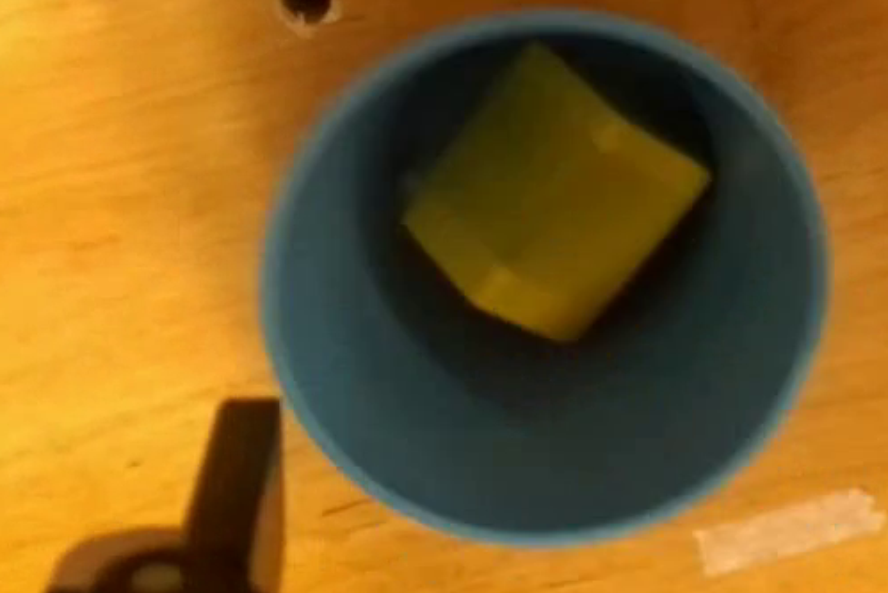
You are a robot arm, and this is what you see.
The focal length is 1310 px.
Q: If the white tape strip is struck on the side facing toward the blue cup, which way does it get knocked from the camera's view, left or right?
A: right
Q: When the yellow block near (554, 198) and the white tape strip are slid together sideways, which edge of the yellow block near (554, 198) makes contact, right or left?
A: right
